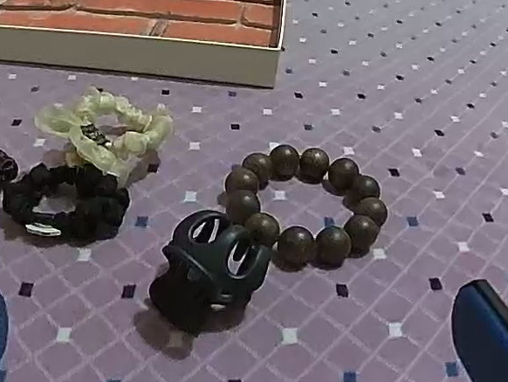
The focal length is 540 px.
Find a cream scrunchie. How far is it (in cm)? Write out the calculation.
Location: (116, 157)
Edge pixels: (43, 108), (155, 149)
Size in the image = √((155 - 43)² + (149 - 108)²) = 119 px
Actual size ≈ 7.3 cm
Depth = focal length × actual size / size in the image = 540 × 7.3 / 119 = 33.1 cm
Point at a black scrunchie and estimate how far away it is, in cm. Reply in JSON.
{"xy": [101, 204], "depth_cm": 28.1}
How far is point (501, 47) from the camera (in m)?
0.57
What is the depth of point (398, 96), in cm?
44.4
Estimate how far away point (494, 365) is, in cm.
8.7
